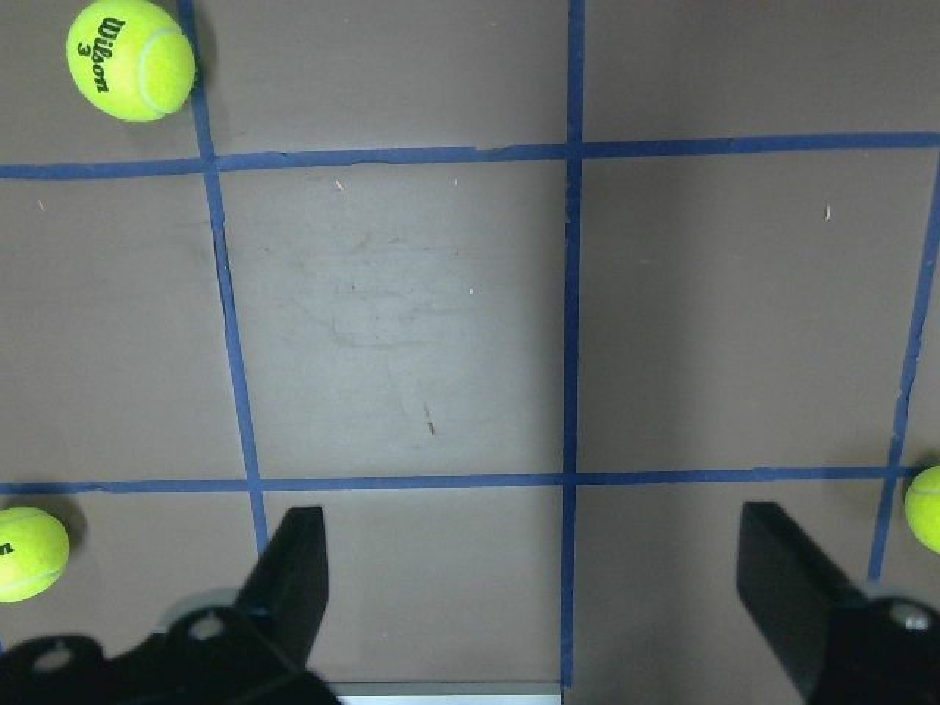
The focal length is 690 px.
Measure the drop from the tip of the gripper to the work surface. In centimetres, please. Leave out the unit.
32.6
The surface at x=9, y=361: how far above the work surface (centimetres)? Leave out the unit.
0.0
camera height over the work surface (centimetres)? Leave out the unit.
46.6
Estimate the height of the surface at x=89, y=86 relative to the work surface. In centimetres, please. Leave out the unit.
5.6
